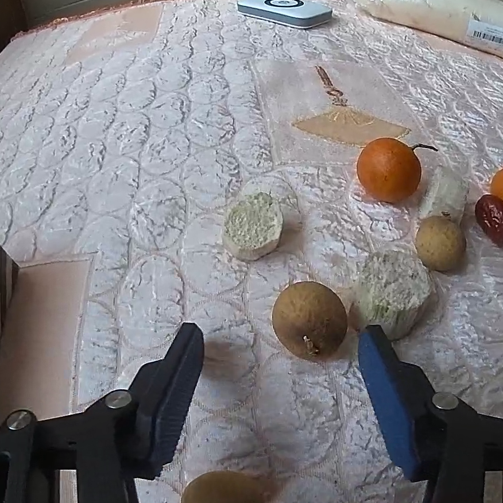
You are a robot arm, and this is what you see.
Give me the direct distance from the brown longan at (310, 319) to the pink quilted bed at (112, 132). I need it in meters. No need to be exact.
0.18
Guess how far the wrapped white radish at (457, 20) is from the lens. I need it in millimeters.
289
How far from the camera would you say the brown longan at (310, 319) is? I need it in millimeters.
115
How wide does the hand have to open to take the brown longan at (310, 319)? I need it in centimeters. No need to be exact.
3
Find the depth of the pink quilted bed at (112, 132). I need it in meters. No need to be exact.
0.20
